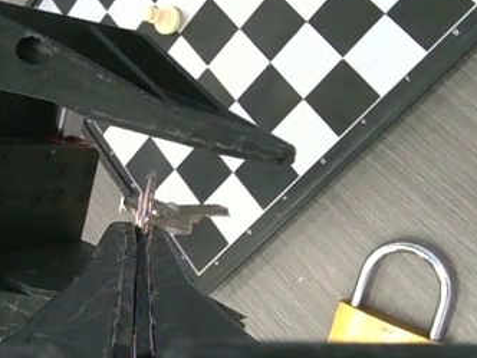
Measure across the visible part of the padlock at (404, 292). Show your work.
True size: about 5.7 cm
Edge pixels: (352, 292), (451, 292)
Size in pixels = 451 - 352 = 99 px
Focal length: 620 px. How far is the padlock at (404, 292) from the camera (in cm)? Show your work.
Depth = focal length * true size / size in pixels = 620 * 5.7 / 99 = 35.7 cm
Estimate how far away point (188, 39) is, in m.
0.460
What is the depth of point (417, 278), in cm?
37.6
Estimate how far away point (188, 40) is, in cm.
46.0
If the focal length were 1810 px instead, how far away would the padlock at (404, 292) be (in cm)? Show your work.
Depth = focal length * true size / size in pixels = 1810 * 5.7 / 99 = 104.2 cm
